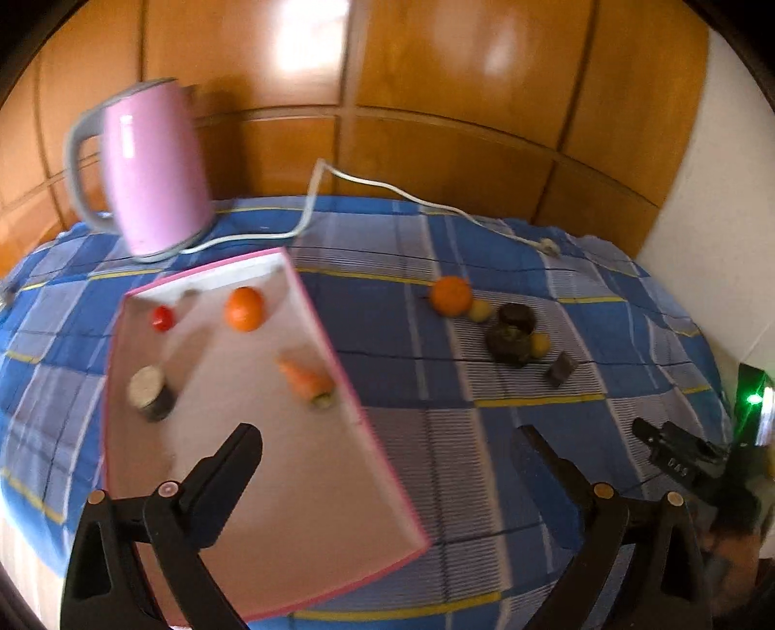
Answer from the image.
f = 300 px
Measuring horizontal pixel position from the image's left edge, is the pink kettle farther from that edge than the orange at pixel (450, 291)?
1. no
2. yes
1
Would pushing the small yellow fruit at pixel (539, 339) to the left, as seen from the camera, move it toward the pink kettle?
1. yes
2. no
1
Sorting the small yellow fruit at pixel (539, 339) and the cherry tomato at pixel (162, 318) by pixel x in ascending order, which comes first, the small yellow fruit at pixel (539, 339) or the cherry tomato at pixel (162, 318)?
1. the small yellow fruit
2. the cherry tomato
2
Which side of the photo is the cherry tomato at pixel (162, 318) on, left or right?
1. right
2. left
2
